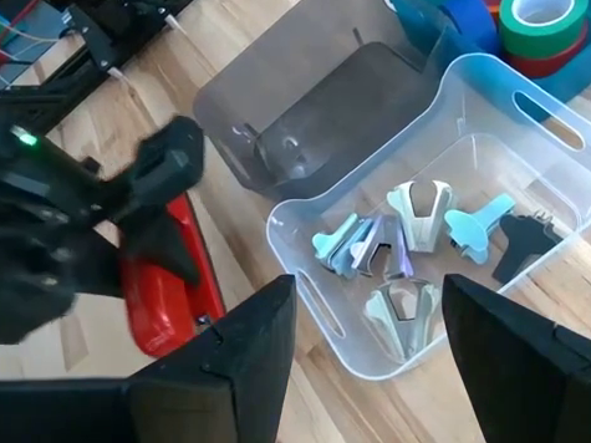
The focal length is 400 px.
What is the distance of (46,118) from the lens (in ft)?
1.99

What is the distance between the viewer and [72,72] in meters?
0.62

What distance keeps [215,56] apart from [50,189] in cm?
35.3

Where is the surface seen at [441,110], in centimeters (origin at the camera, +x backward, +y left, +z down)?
(-31.1, -11.7, -9.0)

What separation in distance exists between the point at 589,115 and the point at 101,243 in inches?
14.55

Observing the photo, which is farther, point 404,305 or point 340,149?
point 340,149

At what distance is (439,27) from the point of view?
298 millimetres

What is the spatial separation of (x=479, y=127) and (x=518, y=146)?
3.5cm

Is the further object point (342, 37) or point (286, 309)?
point (342, 37)

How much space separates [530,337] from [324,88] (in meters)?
0.39

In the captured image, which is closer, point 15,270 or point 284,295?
point 284,295

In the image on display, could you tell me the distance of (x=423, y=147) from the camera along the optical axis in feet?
1.11

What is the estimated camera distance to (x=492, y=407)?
0.250 feet

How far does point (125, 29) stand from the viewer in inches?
22.87

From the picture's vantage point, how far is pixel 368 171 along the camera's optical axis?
0.35 metres

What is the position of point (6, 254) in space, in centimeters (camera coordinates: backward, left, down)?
(-19.1, 12.8, 1.5)

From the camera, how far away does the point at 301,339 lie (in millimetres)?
330
